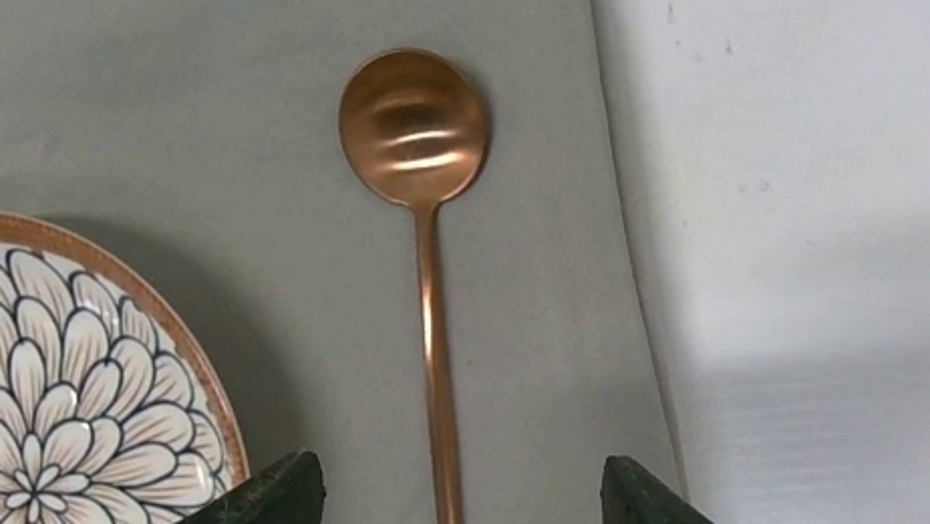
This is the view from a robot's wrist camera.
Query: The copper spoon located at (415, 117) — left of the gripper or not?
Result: Yes.
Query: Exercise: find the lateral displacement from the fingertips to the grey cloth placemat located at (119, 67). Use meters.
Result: 0.132 m to the left or so.
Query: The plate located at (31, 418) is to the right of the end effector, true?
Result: No.
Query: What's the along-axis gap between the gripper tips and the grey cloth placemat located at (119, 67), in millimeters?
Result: The grey cloth placemat located at (119, 67) is 190 mm ahead.
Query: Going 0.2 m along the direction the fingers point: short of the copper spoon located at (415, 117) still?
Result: No.
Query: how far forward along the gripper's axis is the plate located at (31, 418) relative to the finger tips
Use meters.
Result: Around 0.095 m forward.
